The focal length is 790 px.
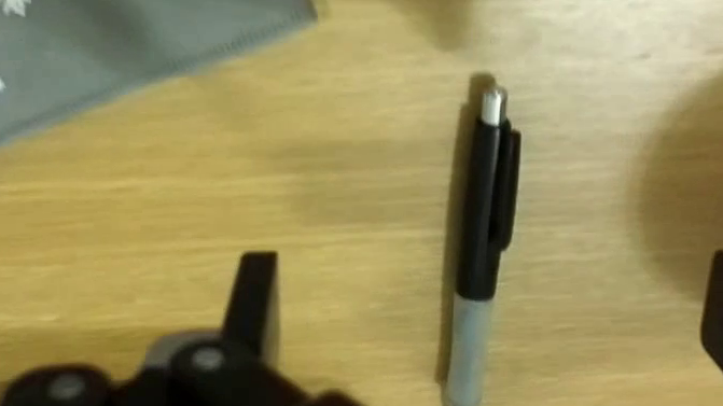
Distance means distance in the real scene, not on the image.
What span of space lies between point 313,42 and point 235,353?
0.451ft

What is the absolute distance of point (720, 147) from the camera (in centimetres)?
26.1

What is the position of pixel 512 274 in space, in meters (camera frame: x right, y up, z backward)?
(0.054, -0.025, -0.284)

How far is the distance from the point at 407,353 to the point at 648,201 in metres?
0.102

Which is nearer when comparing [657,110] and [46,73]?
[46,73]

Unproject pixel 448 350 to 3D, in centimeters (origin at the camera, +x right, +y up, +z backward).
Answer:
(3.3, -5.6, -30.0)

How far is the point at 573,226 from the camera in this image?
0.275 metres

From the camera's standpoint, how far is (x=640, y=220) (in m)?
0.274

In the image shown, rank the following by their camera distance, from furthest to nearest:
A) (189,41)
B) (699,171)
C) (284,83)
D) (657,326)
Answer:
(657,326) → (699,171) → (284,83) → (189,41)

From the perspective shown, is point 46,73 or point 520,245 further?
point 520,245

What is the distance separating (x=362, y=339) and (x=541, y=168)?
92mm

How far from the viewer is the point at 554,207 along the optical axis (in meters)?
0.270

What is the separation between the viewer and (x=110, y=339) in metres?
0.291

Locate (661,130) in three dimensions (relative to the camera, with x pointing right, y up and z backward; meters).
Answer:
(0.096, 0.023, -0.257)

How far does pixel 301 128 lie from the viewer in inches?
9.86

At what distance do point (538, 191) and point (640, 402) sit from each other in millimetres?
114

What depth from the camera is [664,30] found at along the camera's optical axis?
23.9 centimetres

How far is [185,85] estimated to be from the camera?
0.790ft

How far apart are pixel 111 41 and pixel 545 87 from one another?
0.428ft

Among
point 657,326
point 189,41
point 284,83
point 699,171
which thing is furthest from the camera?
point 657,326

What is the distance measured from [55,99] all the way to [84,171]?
3.3 cm

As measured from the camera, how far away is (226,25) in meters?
0.213

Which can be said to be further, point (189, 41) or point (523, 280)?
point (523, 280)
